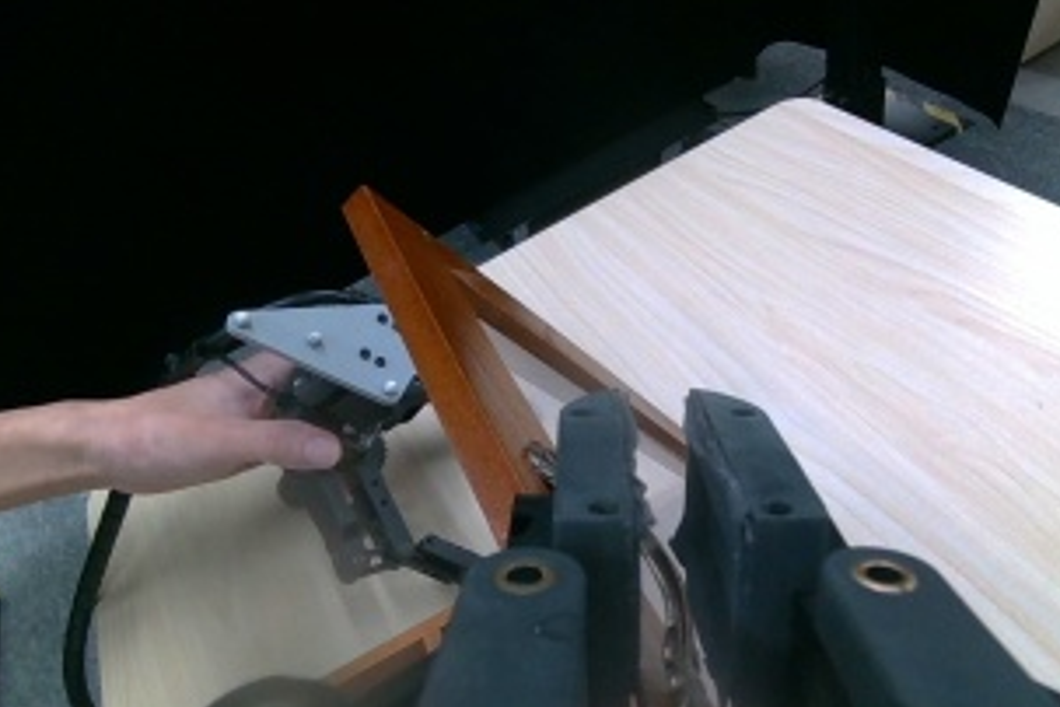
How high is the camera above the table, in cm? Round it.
32 centimetres.
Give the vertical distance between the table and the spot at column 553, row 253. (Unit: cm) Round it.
0 centimetres.
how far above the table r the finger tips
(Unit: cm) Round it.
23 centimetres.
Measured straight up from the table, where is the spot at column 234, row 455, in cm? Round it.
10 centimetres.
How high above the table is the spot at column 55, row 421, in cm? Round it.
12 centimetres.
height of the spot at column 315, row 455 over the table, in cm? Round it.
9 centimetres.
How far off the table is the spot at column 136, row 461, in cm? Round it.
10 centimetres.
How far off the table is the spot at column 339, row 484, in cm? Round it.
7 centimetres.
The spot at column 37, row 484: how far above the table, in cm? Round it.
10 centimetres.
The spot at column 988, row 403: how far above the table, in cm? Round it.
0 centimetres.
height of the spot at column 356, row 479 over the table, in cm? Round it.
7 centimetres.
